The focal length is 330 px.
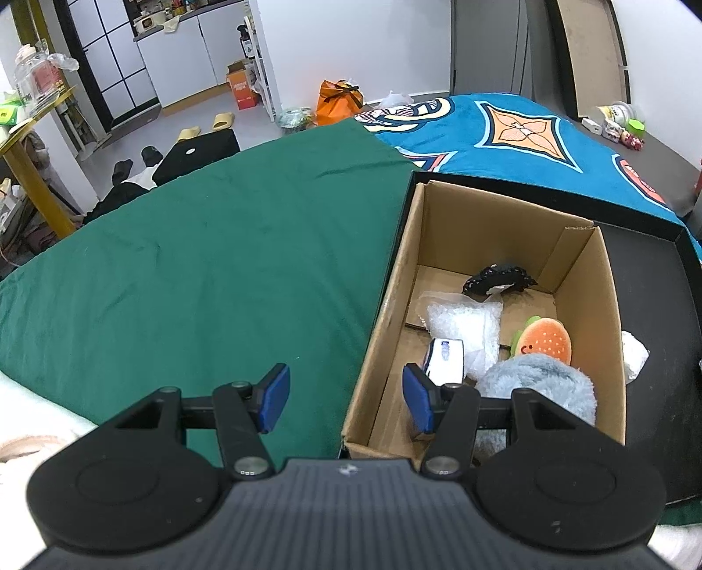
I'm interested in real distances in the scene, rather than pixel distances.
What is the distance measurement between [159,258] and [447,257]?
0.370 metres

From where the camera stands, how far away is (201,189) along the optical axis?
1.561 ft

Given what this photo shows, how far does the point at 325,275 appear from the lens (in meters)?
0.342

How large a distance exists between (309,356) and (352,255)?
0.404 feet

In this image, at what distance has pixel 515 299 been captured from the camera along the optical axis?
0.909 feet

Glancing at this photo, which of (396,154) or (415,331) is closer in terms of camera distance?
(415,331)

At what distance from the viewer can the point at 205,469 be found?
0.178 ft

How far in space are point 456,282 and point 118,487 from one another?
29.6 cm

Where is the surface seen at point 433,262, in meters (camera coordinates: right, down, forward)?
(0.083, -0.028, 0.303)

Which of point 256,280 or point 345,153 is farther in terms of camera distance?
point 345,153

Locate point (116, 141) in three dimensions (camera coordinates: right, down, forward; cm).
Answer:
(-194.7, -127.1, 204.1)

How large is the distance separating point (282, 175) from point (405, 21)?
4.356ft

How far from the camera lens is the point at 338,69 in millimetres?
1237

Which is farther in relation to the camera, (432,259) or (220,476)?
(432,259)

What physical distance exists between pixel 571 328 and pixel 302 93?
1.461 metres

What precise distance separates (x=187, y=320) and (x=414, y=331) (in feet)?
0.796

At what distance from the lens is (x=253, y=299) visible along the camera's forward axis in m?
0.337

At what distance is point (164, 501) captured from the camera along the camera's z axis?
0.044m

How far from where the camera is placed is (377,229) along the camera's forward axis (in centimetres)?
37.2

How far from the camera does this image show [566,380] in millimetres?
155

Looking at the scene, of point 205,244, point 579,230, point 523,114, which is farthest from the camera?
point 523,114

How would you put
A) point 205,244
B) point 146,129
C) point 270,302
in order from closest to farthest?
1. point 270,302
2. point 205,244
3. point 146,129

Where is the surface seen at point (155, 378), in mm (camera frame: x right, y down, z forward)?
(-203, 92, 295)
